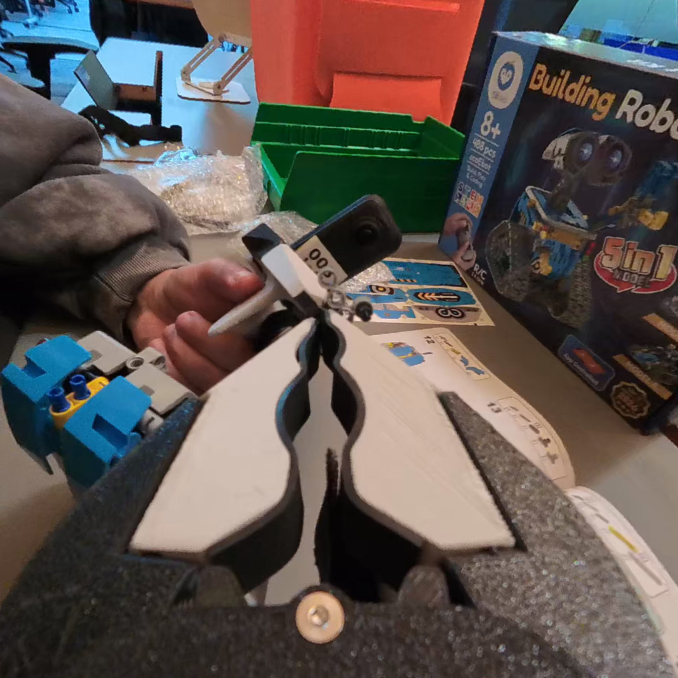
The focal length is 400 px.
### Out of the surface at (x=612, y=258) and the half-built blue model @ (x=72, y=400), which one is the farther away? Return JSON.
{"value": "surface at (x=612, y=258)"}

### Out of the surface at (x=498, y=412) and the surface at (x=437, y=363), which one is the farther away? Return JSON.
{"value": "surface at (x=437, y=363)"}

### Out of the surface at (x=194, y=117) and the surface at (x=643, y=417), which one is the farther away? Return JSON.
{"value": "surface at (x=194, y=117)"}

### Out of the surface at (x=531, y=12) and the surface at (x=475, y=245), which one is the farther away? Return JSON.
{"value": "surface at (x=531, y=12)"}

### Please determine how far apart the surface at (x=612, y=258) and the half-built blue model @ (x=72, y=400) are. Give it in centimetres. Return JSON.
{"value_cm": 37.9}

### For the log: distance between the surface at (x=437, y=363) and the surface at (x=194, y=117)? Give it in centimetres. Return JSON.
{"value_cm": 78.1}

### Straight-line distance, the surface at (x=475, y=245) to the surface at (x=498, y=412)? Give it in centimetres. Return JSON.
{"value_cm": 24.2}

